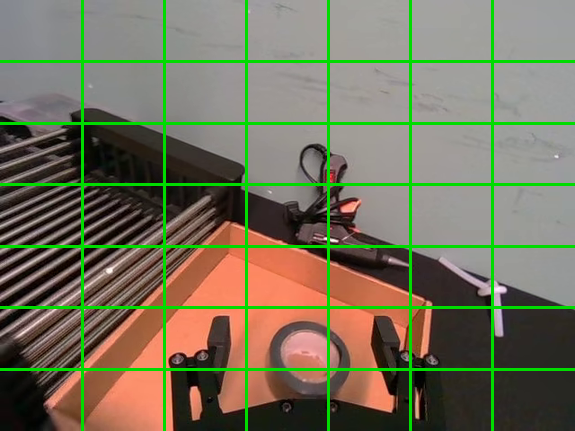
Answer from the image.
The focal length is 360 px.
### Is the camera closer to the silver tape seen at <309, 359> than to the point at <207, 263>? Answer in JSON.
{"value": true}

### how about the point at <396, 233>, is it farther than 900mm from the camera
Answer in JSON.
{"value": false}

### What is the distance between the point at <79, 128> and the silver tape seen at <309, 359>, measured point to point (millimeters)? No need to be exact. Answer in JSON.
{"value_mm": 342}

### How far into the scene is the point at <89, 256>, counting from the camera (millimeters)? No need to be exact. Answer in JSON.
{"value_mm": 320}

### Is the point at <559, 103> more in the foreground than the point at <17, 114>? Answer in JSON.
{"value": true}

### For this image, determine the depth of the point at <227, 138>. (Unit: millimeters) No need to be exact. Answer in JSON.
{"value_mm": 440}

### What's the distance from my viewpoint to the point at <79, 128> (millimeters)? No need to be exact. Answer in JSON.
{"value_mm": 386}

